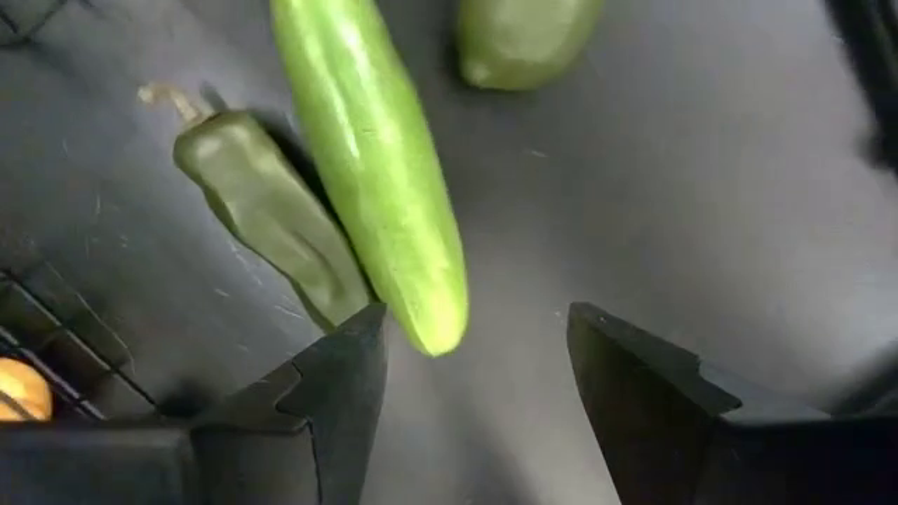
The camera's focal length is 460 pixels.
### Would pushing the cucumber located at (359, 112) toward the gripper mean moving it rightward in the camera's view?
yes

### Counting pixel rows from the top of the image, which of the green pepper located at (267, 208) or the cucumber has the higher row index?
the green pepper

